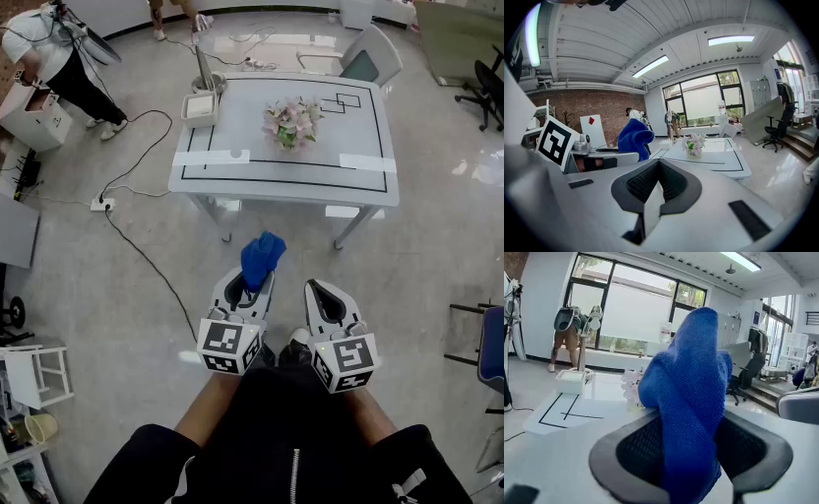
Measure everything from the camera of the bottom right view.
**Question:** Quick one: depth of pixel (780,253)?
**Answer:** That's 1118 millimetres.

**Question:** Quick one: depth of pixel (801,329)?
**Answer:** That's 5117 millimetres.

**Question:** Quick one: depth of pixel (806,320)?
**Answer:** That's 4954 millimetres.

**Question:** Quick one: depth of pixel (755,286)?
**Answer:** That's 2659 millimetres.

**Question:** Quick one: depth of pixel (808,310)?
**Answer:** That's 4618 millimetres.

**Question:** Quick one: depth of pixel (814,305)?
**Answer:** That's 4192 millimetres.

